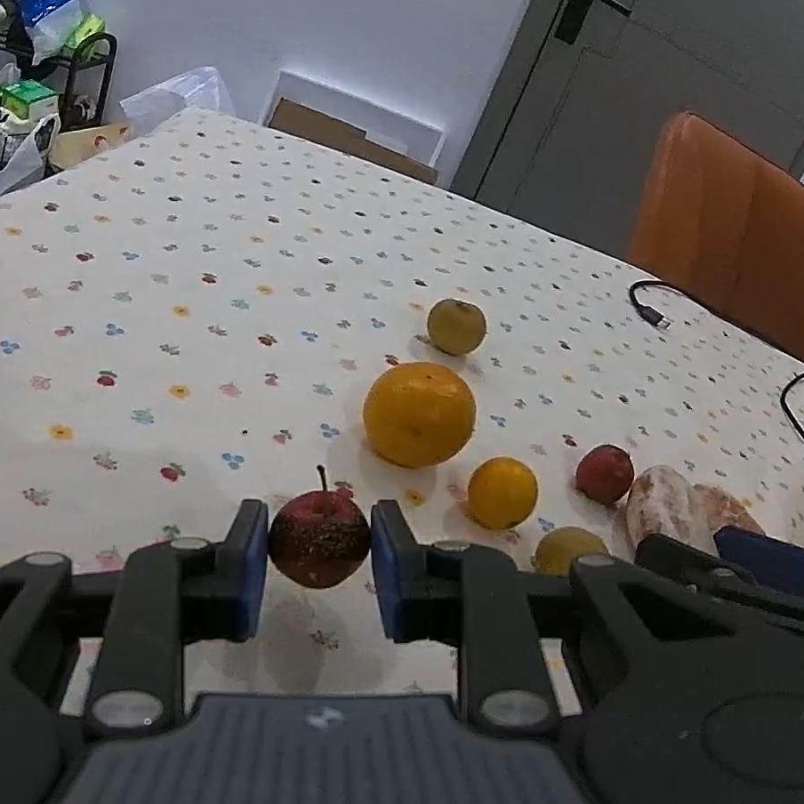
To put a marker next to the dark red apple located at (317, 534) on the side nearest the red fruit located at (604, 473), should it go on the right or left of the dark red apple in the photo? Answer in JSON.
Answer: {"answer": "right"}
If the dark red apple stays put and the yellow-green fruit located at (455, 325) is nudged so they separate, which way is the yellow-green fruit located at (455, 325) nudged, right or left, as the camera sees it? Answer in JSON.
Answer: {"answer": "right"}
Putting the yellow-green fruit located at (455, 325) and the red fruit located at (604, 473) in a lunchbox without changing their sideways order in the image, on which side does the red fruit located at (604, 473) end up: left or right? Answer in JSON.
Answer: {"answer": "right"}
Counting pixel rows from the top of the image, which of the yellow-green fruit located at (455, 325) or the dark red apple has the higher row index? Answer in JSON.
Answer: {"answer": "the dark red apple"}
